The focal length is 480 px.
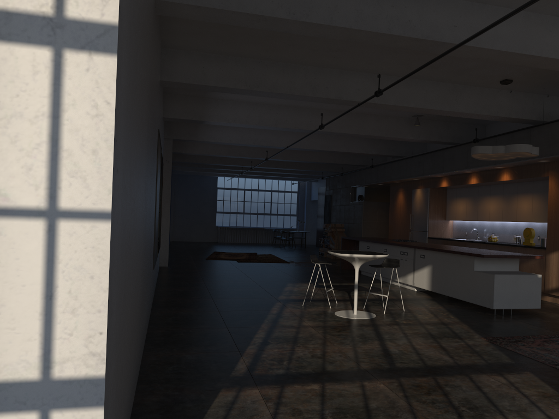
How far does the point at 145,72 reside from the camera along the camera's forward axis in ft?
11.9

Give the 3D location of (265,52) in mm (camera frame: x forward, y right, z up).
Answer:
(7449, -543, 2581)

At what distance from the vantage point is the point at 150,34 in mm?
4097

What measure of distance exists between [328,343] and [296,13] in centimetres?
362

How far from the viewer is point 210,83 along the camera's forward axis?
7.60 metres

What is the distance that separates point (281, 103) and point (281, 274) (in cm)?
429

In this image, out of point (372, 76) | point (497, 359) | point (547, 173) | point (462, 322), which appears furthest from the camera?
point (547, 173)

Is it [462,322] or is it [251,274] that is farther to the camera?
[251,274]

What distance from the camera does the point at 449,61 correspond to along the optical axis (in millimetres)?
7566

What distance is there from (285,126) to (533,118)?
5.06 m

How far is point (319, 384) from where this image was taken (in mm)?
4159

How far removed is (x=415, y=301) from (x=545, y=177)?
3784 mm

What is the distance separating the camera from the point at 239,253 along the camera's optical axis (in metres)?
18.2

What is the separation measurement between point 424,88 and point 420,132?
10.8 ft

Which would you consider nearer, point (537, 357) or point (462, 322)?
point (537, 357)

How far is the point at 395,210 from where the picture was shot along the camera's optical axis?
51.7 feet

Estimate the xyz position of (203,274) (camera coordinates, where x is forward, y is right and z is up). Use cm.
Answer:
(1164, -231, -132)

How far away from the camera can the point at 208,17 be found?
4.98 meters

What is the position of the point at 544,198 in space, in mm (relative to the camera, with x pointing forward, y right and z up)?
(10240, 5178, 461)

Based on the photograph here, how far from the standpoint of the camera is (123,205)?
2.29 m

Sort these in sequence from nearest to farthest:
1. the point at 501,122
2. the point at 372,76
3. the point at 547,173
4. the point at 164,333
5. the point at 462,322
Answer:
the point at 164,333 → the point at 462,322 → the point at 372,76 → the point at 547,173 → the point at 501,122

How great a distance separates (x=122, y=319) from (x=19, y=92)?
1.21 metres

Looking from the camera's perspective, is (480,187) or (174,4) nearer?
(174,4)
